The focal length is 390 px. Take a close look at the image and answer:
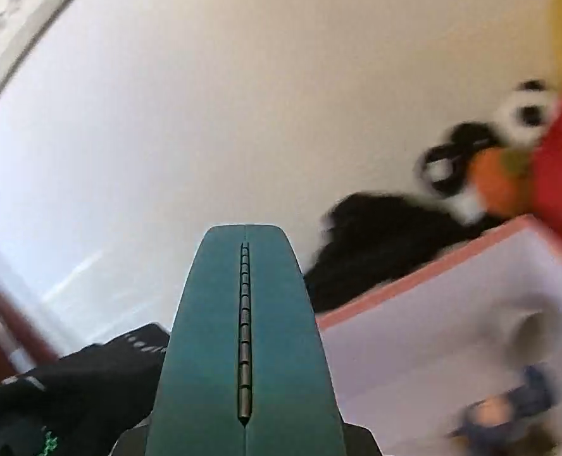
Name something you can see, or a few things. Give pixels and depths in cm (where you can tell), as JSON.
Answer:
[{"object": "teal glasses case", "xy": [245, 437]}, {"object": "blue toy", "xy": [508, 412], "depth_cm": 27.1}, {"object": "black glove", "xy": [65, 400]}]

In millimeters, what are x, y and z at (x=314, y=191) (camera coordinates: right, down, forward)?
(66, -73, 774)

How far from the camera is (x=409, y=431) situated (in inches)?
14.25

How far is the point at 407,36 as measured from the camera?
0.632 meters

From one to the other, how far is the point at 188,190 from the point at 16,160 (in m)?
0.492

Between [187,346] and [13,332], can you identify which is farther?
[13,332]

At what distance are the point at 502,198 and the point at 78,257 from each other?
3.100 feet

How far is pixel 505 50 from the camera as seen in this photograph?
1.984ft

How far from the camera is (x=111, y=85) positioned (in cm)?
73.6

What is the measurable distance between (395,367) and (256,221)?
0.455 meters

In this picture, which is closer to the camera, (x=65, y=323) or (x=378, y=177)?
(x=378, y=177)

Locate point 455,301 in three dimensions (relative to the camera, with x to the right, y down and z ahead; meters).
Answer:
(0.205, 0.078, 0.415)

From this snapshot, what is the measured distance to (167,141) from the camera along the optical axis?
0.770 meters

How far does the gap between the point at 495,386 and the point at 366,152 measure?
0.495 metres

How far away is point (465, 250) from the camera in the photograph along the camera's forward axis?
0.406 m

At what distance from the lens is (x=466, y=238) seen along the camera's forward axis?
651 mm

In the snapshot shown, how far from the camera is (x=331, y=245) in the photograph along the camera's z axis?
0.781 meters

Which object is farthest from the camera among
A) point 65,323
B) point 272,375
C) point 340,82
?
point 65,323
